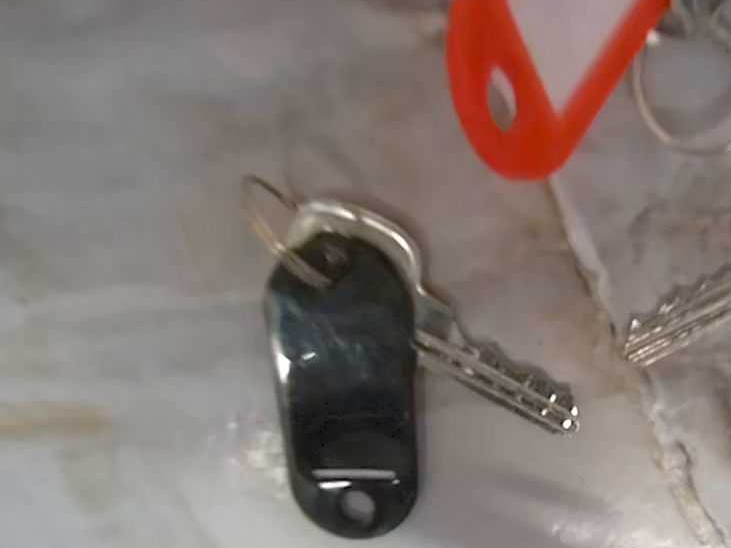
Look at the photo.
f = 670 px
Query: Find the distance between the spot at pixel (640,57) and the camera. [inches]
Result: 3.9in
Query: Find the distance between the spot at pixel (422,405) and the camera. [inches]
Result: 4.5in
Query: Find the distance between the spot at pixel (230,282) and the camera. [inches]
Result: 4.7in
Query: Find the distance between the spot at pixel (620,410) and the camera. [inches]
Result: 4.2in
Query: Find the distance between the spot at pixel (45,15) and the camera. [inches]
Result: 4.7in
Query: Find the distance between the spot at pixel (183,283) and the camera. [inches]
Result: 4.7in
